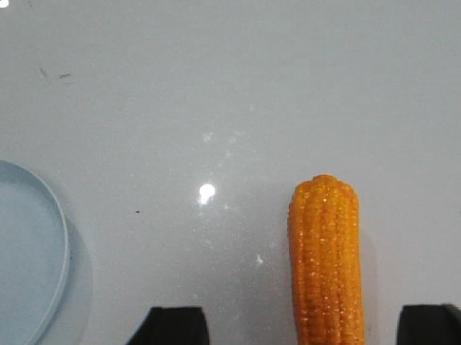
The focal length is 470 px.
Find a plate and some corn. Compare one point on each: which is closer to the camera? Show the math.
Plate: at (29, 238), depth ≈ 34.2 cm
Corn: at (323, 212), depth ≈ 28.6 cm
Depths: 28.6 < 34.2
Answer: corn
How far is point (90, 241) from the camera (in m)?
0.338
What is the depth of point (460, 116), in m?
0.366
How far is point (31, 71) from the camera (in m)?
0.418
